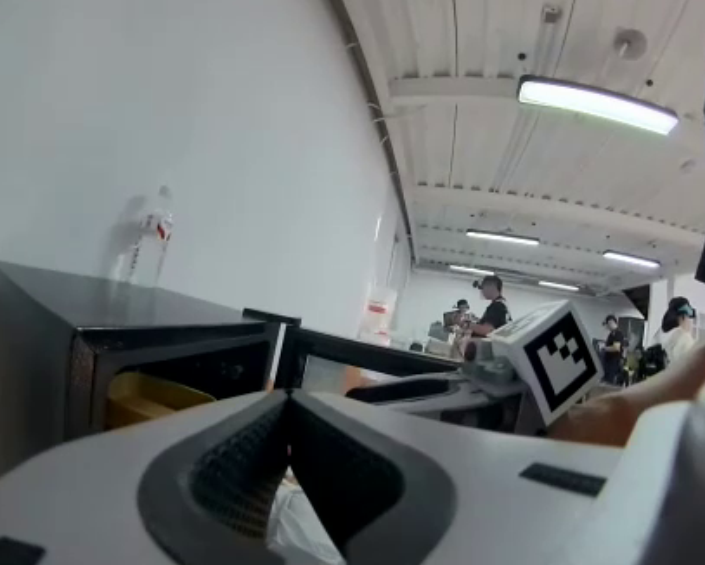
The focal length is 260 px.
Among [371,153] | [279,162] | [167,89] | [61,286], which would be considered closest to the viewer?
[61,286]

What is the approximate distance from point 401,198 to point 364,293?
6.300 feet

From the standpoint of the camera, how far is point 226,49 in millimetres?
541

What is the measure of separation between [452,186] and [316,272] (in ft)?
9.539

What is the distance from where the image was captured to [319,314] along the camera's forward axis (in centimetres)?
162.5

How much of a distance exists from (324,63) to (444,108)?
138.8cm

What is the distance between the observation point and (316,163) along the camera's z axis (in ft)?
4.035

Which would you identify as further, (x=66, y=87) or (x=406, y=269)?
(x=406, y=269)

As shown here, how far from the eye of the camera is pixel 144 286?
1.414 feet

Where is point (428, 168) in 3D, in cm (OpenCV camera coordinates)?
(100.3, -140.1, 319.1)

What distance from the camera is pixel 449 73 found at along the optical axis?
1.687 m

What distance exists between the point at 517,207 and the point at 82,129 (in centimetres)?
430.8

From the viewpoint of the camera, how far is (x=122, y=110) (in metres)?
0.330

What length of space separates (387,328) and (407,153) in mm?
1980

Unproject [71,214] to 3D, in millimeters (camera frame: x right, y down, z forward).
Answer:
(-501, -123, 290)

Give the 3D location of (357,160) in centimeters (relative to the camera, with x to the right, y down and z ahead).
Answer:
(6.7, -89.8, 184.3)

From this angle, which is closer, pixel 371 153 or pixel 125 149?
pixel 125 149

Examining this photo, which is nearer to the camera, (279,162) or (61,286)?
(61,286)

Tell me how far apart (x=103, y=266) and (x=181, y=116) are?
0.412 m

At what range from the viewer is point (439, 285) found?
5.151m

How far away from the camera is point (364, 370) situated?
44.4 centimetres

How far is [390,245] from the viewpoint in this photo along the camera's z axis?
3.656 metres

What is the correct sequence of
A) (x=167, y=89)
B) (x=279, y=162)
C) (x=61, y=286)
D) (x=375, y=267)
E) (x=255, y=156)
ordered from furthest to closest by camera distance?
(x=375, y=267) > (x=279, y=162) > (x=255, y=156) > (x=167, y=89) > (x=61, y=286)
